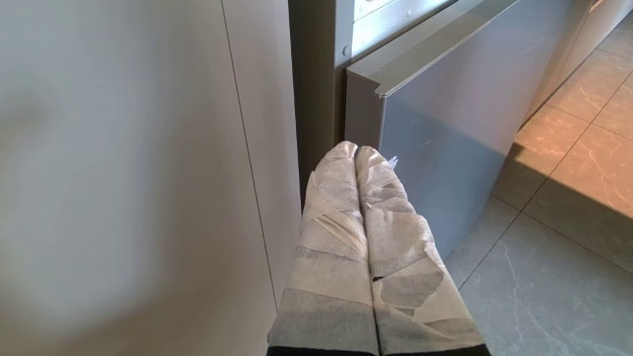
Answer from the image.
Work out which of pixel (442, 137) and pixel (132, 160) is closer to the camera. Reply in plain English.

pixel (132, 160)

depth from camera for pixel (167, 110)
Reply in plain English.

313 millimetres from the camera.

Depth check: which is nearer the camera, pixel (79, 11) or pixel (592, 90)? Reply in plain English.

Should be pixel (79, 11).

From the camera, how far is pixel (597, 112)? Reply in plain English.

About 1577 millimetres.

